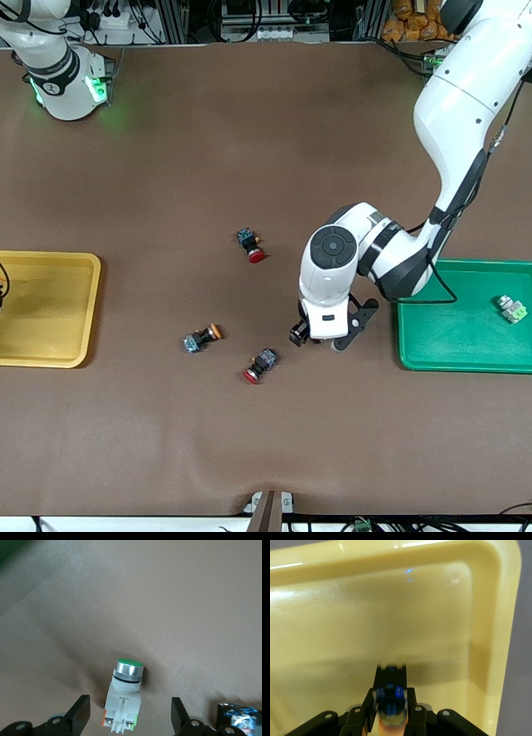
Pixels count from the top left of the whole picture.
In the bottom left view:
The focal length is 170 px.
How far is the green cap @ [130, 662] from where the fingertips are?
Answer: 47 mm
